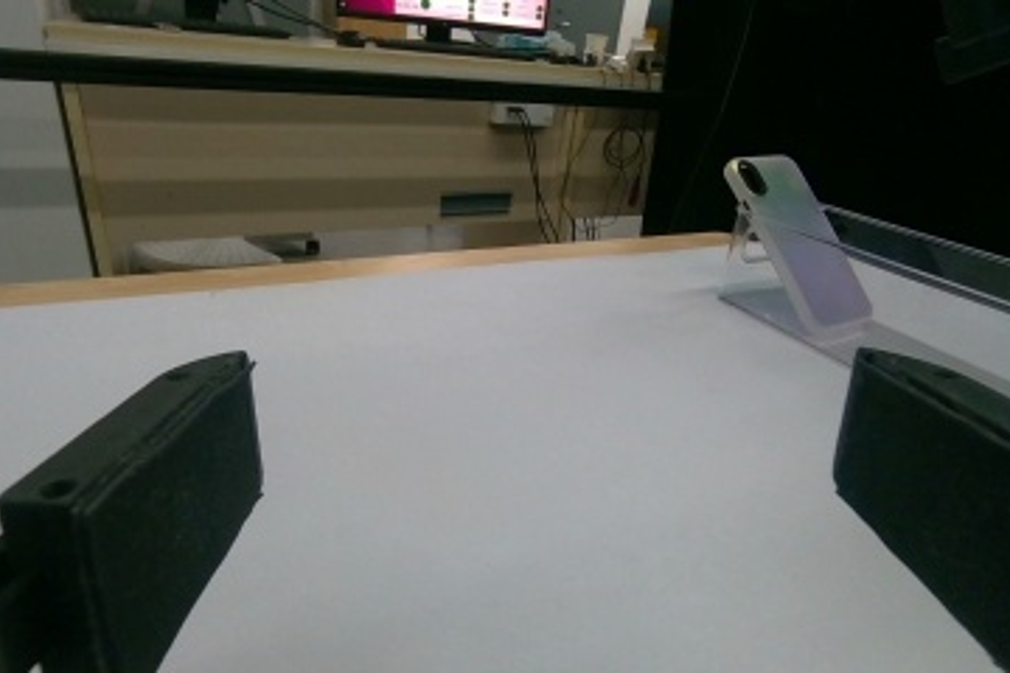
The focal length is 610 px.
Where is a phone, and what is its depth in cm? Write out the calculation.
Position in the image: (767, 180)
Edges: (755, 157), (847, 334)
Size in the image = sqrt((847 - 755)**2 + (334 - 157)**2) = 199 px
Actual size ~ 15.0 cm
Depth = focal length * actual size / size in the image = 610 * 15.0 / 199 = 46.0 cm
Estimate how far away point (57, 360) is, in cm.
31.1
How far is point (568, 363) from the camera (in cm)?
36.1
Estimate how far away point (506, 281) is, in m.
0.47
